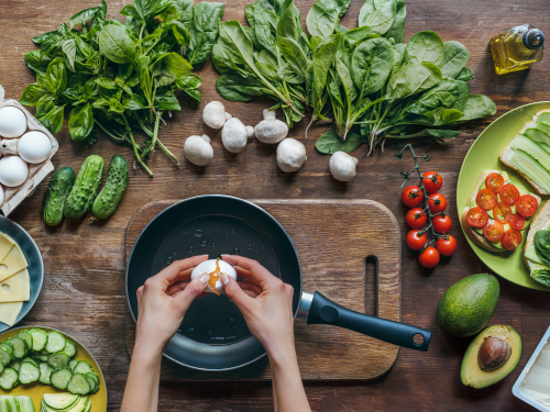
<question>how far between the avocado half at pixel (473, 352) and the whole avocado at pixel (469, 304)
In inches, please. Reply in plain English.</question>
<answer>From the avocado half at pixel (473, 352) to the whole avocado at pixel (469, 304) it is 3.5 in.</answer>
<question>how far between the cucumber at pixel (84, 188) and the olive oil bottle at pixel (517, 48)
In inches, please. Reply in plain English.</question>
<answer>From the cucumber at pixel (84, 188) to the olive oil bottle at pixel (517, 48) it is 25.0 in.</answer>
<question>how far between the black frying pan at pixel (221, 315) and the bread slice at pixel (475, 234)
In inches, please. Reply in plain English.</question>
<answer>From the black frying pan at pixel (221, 315) to the bread slice at pixel (475, 234) it is 14.6 in.</answer>
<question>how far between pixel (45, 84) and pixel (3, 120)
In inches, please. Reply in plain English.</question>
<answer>From pixel (45, 84) to pixel (3, 120) it is 2.9 in.</answer>
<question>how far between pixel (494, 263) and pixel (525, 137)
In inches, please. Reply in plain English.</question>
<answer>From pixel (494, 263) to pixel (525, 137) it is 7.2 in.</answer>
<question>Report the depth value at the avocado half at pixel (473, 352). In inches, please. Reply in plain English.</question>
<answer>The avocado half at pixel (473, 352) has a depth from the camera of 27.5 in.</answer>
